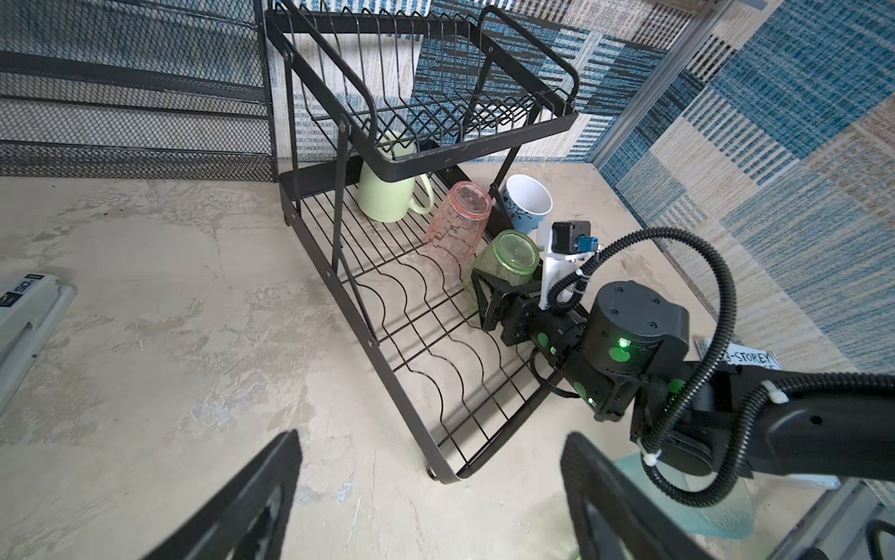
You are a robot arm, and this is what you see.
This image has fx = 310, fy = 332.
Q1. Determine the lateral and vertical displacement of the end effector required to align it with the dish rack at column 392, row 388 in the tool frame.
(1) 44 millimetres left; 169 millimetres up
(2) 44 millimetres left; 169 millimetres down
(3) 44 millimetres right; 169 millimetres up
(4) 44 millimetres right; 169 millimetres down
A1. 2

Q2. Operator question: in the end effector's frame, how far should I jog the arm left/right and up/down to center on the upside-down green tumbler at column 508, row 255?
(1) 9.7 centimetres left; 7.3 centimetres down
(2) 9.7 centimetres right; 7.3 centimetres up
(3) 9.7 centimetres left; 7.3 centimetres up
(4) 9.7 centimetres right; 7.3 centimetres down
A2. 4

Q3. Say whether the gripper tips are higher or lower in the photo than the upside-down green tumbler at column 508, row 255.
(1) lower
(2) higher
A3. 1

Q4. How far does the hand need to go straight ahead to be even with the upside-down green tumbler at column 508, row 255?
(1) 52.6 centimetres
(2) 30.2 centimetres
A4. 2

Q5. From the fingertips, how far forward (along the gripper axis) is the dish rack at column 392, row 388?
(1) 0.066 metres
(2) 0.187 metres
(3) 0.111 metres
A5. 2

